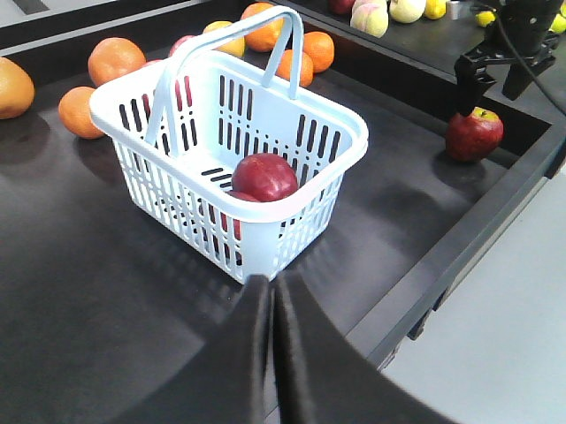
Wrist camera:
**Compute the depth of the raised black rail @ <495, 212> in camera coordinates.**
0.474 meters

**How much distance separates the camera from the pale blue basket @ <349, 124>?**
0.469 meters

**Report the depth value at the spot at pixel <248, 265>.**
0.440 meters

**How far does the camera sit from the spot at pixel <87, 79>?**
0.795 meters

